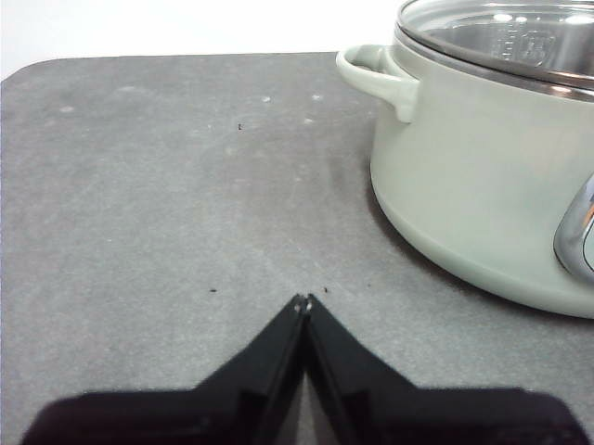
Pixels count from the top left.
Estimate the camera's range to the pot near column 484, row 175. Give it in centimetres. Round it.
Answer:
21 cm
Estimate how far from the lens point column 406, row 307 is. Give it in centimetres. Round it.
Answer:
26 cm
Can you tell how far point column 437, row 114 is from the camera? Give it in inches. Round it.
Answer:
9 in
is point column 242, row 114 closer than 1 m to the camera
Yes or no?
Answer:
yes
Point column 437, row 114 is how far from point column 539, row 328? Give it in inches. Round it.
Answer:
5 in
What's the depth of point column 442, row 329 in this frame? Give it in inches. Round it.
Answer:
10 in
